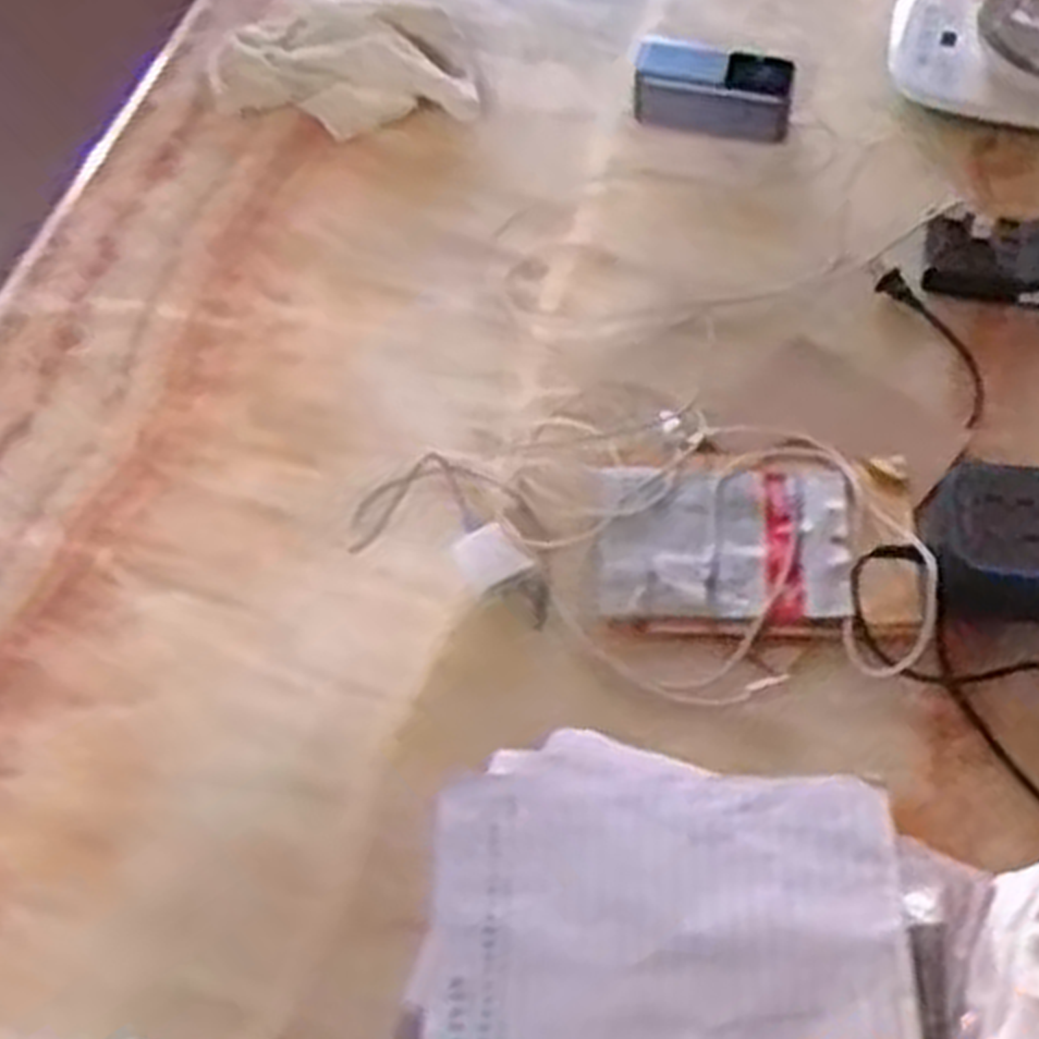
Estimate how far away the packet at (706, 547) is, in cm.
96.0
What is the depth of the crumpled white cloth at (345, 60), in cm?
119.7
